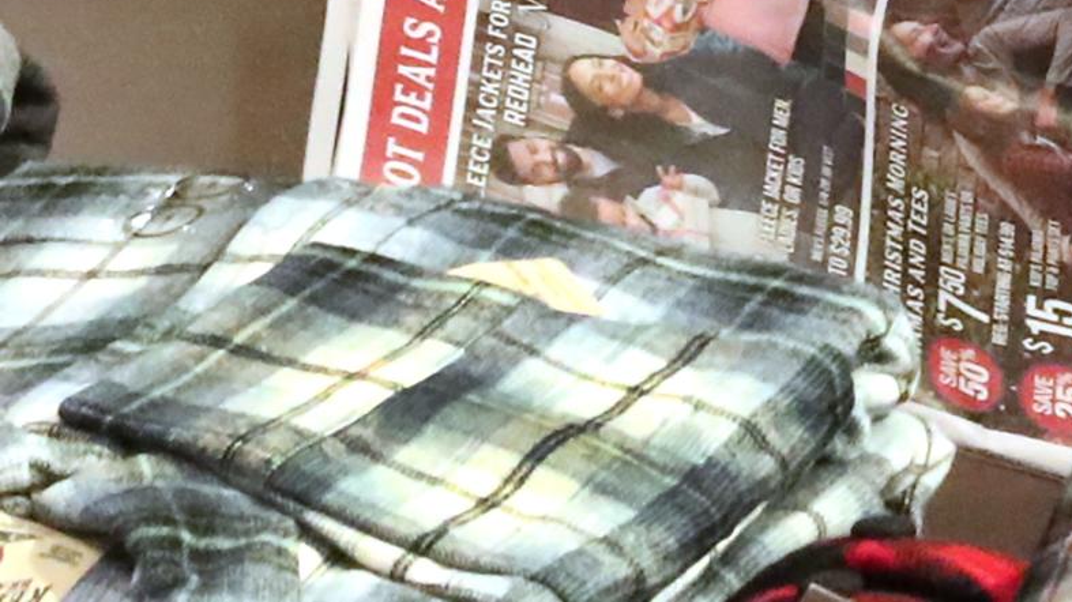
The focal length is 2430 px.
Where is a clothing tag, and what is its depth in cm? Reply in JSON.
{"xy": [537, 283], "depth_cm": 77.9}
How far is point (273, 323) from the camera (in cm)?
75.6
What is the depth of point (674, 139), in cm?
92.7
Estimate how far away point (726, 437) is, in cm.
72.0
